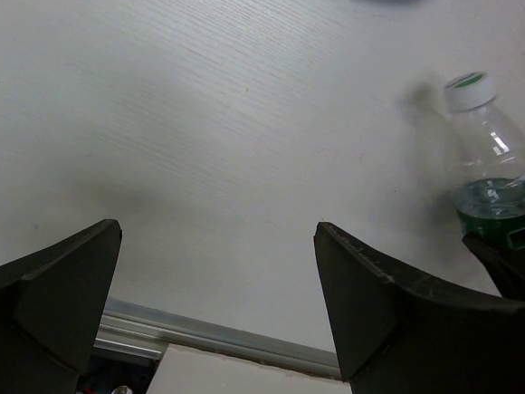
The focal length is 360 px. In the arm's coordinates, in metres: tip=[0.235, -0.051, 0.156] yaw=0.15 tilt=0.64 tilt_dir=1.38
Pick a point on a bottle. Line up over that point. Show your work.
Bottle: at (485, 148)
Where the gripper would land: (179, 160)
Gap right in the picture: about 0.254 m
Gap up in the picture: about 0.006 m
Picture right, in the arm's axes = (cos(yaw), sin(yaw)) = (cos(0.15), sin(0.15)) = (0.989, 0.149)
Picture up, in the arm's axes = (-sin(yaw), cos(yaw)) = (-0.149, 0.989)
Move = gap right * picture right + gap up * picture up = 0.254 * (0.989, 0.149) + 0.006 * (-0.149, 0.989) = (0.250, 0.044) m
Goal = tip + move = (0.235, -0.051) + (0.250, 0.044) = (0.485, -0.007) m
Length of the move = sqrt(0.250^2 + 0.044^2) = 0.254 m
Lined up before the move (within 0.02 m)? 0.254 >= 0.02, so no
